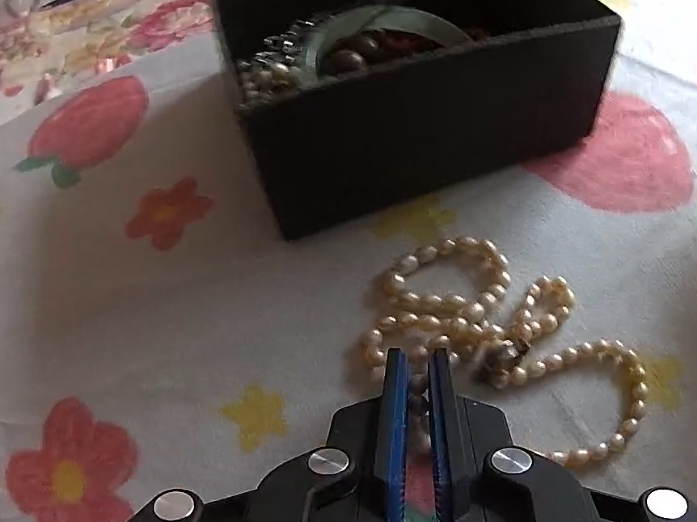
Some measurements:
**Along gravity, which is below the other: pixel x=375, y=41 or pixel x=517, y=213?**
Pixel x=517, y=213

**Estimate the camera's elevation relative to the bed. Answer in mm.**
129 mm

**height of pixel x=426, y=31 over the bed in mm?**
29 mm

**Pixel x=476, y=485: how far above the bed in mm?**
45 mm

